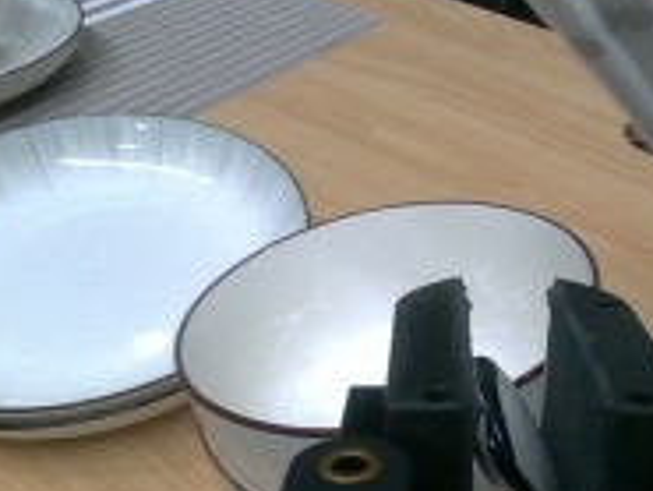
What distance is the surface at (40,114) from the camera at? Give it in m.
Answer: 0.479
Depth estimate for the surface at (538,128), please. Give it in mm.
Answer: 451
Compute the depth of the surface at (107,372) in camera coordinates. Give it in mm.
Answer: 302
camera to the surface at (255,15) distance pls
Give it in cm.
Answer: 58.3
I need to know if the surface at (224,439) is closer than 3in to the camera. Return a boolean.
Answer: false
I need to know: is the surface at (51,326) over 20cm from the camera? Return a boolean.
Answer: true
